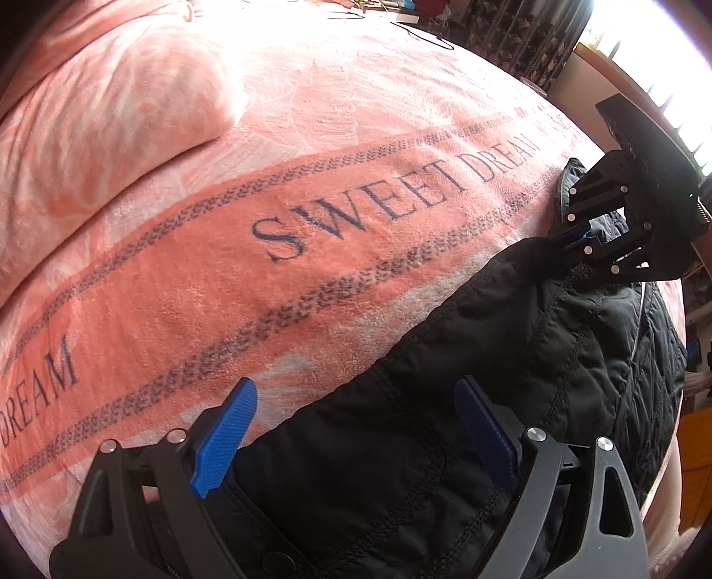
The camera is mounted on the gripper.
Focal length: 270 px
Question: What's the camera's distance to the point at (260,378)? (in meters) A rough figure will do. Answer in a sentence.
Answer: The camera is separated from the point at (260,378) by 0.14 metres.

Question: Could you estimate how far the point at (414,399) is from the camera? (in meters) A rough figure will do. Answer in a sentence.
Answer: The point at (414,399) has a depth from the camera of 0.13 metres.

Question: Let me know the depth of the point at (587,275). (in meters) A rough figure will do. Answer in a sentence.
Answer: From where the picture was taken, the point at (587,275) is about 0.18 metres away.

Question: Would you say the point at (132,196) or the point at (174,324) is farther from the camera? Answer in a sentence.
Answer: In this photo, of the point at (132,196) and the point at (174,324), the more distant one is the point at (132,196).

